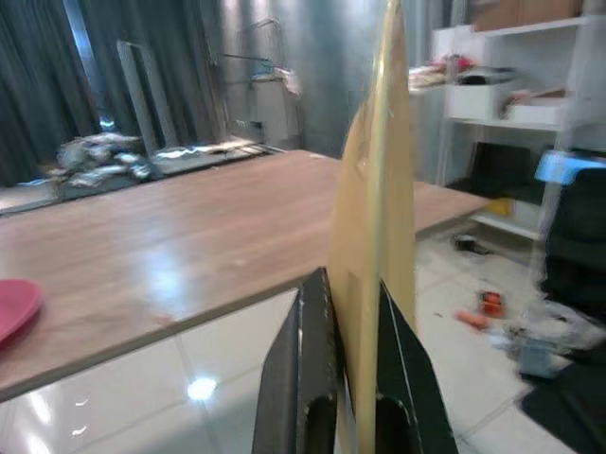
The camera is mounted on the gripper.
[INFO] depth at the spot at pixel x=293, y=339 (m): 0.076
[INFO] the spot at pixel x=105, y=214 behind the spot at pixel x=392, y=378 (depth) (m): 0.720
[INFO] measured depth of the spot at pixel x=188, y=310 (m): 0.398
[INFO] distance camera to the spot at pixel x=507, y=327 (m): 1.244
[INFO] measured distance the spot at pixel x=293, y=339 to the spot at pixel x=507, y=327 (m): 1.371
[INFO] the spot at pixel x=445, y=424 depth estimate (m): 0.065
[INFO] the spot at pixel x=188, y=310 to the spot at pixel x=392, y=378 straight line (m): 0.362
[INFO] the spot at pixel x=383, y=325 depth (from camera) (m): 0.075
